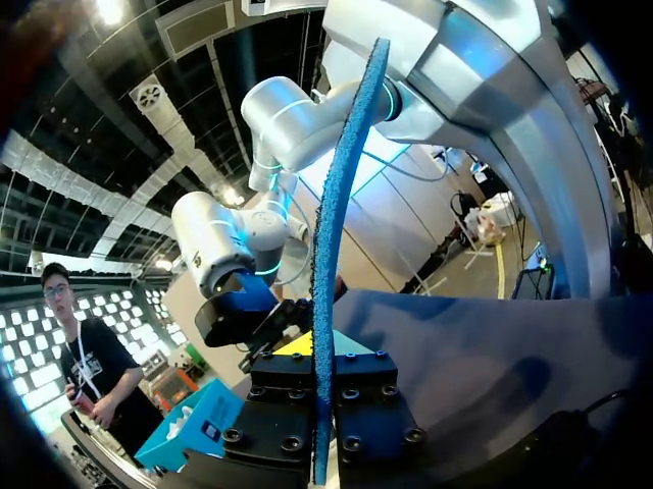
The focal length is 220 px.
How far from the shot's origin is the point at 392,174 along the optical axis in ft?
7.72

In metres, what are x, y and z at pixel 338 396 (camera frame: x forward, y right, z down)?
(0.064, 0.005, 0.052)

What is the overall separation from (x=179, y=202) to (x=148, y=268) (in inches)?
328.04

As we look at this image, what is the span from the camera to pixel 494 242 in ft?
5.09

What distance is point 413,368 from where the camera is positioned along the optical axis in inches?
11.44

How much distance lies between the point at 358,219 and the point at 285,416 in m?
2.21

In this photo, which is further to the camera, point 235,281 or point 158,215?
point 158,215

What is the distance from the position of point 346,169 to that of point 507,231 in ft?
7.45

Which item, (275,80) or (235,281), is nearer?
(235,281)

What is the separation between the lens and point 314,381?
70mm

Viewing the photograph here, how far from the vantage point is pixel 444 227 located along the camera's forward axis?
241.8 cm

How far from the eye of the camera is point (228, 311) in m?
0.18

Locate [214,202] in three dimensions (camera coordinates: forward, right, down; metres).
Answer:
(0.322, -0.185, -0.079)

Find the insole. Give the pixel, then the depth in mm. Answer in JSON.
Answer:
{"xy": [332, 245], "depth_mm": 68}

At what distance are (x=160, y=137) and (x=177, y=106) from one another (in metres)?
0.86

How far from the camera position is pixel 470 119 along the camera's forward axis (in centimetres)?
30.0

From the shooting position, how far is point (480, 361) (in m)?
0.20

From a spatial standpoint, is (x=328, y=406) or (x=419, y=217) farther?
(x=419, y=217)
